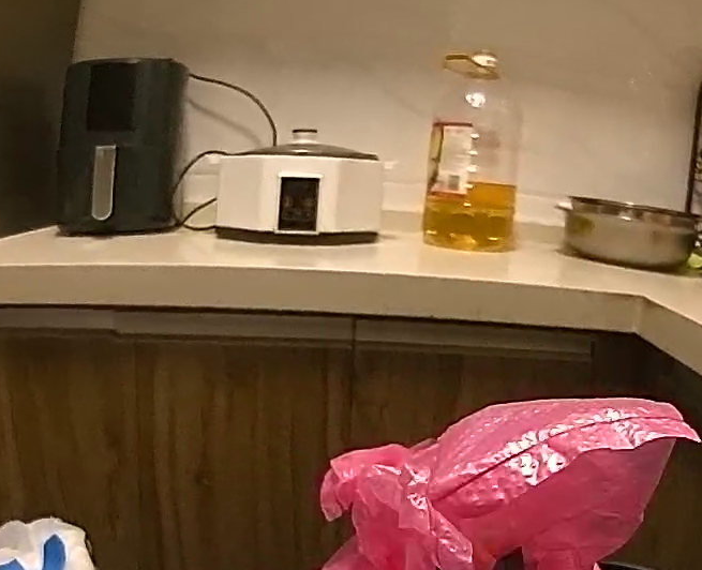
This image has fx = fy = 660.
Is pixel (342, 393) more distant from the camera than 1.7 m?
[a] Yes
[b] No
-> b
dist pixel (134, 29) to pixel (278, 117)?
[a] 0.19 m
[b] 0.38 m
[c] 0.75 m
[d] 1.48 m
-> b
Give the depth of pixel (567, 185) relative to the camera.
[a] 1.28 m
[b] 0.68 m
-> a
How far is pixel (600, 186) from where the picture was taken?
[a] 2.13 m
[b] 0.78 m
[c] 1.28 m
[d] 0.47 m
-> c
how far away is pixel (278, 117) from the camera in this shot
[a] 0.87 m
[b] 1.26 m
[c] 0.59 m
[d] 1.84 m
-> b
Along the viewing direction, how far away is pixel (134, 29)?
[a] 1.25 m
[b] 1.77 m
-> a
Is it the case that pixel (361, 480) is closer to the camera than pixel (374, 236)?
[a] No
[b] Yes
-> b
